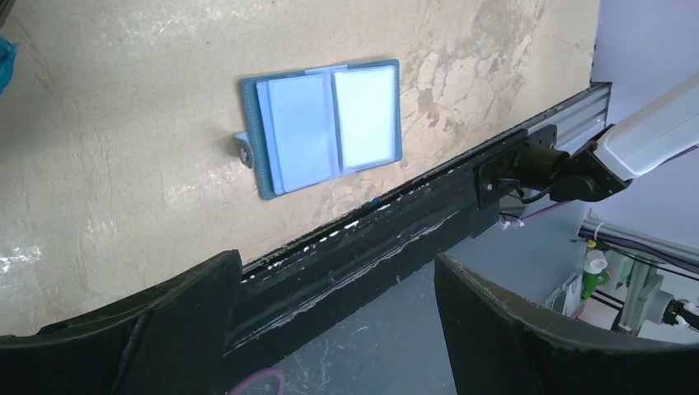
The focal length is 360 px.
Nearer to camera: point [616, 354], or point [438, 222]? Tell me briefly. Of point [616, 354] and point [438, 222], the shallower in depth is point [616, 354].
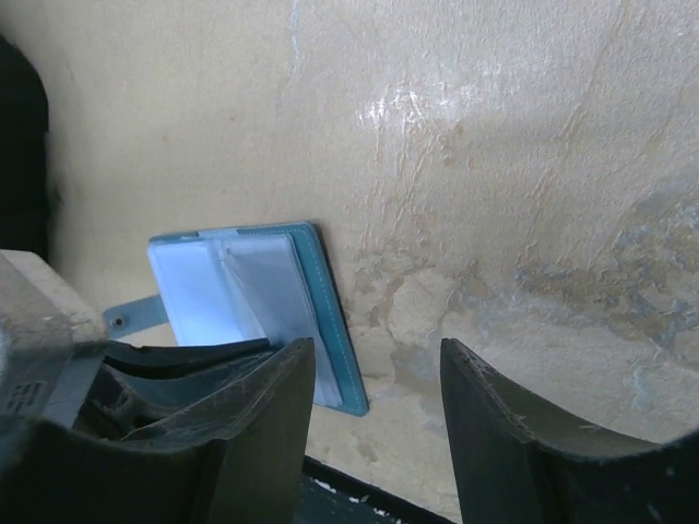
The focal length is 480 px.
Nearer to camera: point [46, 389], or point [331, 282]? Tell me briefly. Of point [46, 389] and point [331, 282], the shallower in depth is point [46, 389].
